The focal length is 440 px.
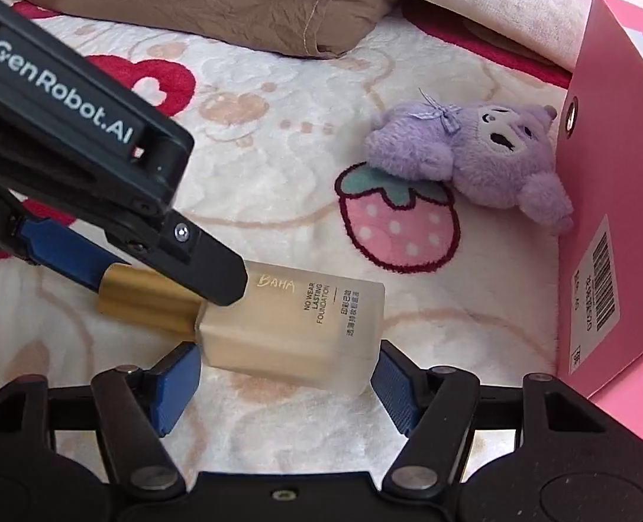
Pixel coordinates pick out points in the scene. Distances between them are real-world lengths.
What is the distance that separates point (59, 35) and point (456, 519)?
1.688 feet

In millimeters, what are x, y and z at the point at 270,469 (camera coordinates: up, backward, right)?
(-72, -139, -16)

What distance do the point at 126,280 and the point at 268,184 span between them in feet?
0.32

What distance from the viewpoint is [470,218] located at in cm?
21.2

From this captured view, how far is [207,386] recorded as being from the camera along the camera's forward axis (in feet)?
0.52

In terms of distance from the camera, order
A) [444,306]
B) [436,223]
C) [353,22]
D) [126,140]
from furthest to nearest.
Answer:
[353,22] > [436,223] > [444,306] > [126,140]

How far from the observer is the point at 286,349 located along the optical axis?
4.70 inches

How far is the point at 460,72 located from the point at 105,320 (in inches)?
11.07

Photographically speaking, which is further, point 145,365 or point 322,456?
point 145,365

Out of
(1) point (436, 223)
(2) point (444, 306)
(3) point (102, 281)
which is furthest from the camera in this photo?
(1) point (436, 223)

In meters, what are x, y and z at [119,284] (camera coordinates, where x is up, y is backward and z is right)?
(-0.009, -0.158, -0.078)

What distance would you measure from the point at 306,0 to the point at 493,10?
0.14 meters

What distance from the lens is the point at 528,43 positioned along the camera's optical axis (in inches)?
11.36

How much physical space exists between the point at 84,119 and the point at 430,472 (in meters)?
0.08

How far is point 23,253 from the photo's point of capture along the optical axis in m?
0.15

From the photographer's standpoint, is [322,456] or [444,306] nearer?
[322,456]

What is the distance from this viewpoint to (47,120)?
0.06 m

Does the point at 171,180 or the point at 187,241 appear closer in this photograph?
the point at 171,180

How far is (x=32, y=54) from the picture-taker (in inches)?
2.37

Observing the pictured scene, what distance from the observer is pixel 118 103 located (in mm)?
74

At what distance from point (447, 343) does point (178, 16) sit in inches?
13.35

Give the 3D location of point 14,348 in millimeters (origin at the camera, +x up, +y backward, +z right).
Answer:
(-41, -162, -138)

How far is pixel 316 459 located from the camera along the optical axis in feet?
0.47
